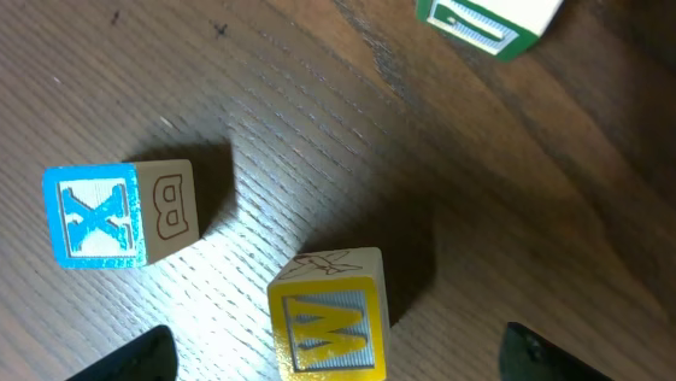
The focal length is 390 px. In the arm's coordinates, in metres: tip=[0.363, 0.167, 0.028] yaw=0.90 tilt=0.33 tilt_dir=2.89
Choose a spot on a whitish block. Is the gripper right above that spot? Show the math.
Whitish block: pixel (121, 205)
Going straight down, the gripper lands at: (334, 342)
Gap right in the image ~ -0.059 m
Gap up in the image ~ 0.036 m
Image right, in the arm's axes = (cos(yaw), sin(yaw)) = (cos(0.90), sin(0.90)) = (0.622, 0.783)
Image up, in the arm's axes = (-sin(yaw), cos(yaw)) = (-0.783, 0.622)
Move = gap right * image right + gap up * image up = -0.059 * (0.622, 0.783) + 0.036 * (-0.783, 0.622) = (-0.065, -0.024) m
Goal = tip + move = (0.363, 0.167) + (-0.065, -0.024) = (0.298, 0.143) m
Length of the move = sqrt((-0.065)**2 + (-0.024)**2) = 0.069 m
Lined up (within 0.02 m)? 0.069 >= 0.02, so no
